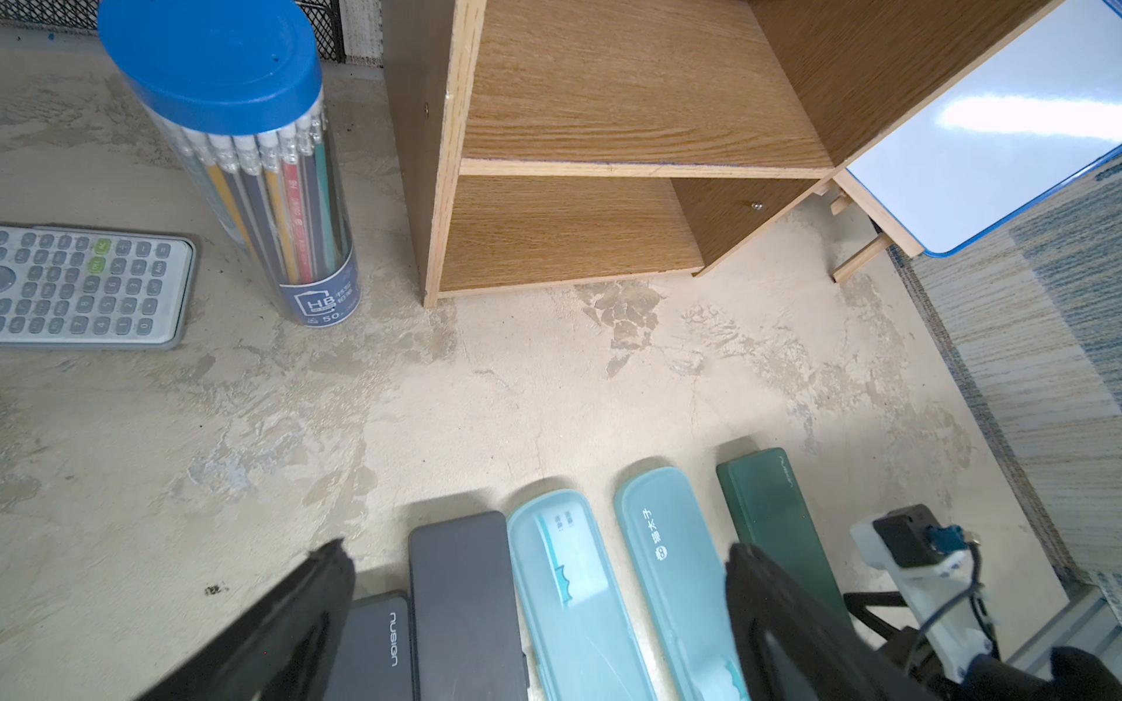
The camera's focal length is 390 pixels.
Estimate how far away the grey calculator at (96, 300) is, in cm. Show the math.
Physical size ≈ 8.3 cm
Edges: (95, 348), (98, 231)
Size in pixels = √((98 − 95)² + (348 − 231)²) = 117 px
Depth = focal length × physical size ÷ size in pixels = 390 × 8.3 ÷ 117 = 27.7 cm
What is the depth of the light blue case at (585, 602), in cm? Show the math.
Physical size ≈ 7.4 cm
Edges: (527, 622), (619, 591)
Size in pixels = √((619 − 527)² + (622 − 591)²) = 97 px
Depth = focal length × physical size ÷ size in pixels = 390 × 7.4 ÷ 97 = 29.8 cm
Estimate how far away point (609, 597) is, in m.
0.301
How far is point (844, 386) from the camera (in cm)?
48.2
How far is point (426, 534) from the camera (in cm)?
27.0
